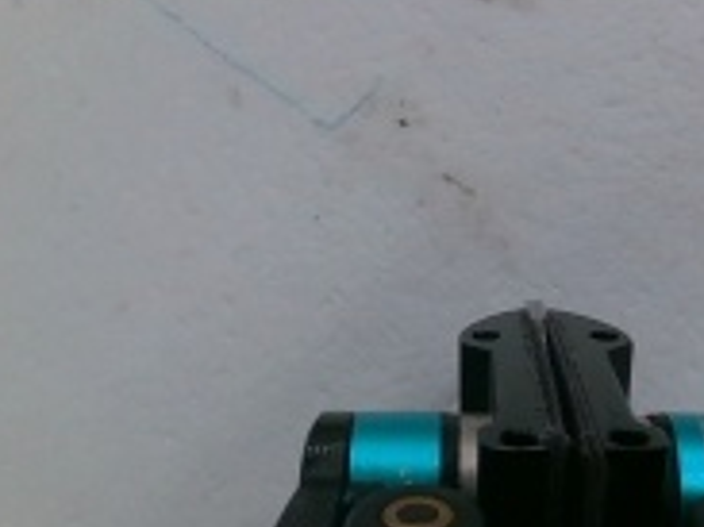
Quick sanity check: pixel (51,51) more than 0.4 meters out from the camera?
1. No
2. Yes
1.
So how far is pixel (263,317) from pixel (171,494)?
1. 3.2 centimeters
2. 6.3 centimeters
1.
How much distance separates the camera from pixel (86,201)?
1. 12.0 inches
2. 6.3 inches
2.
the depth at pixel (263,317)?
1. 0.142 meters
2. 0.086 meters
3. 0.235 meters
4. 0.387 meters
1.
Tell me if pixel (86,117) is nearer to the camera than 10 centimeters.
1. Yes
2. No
2.
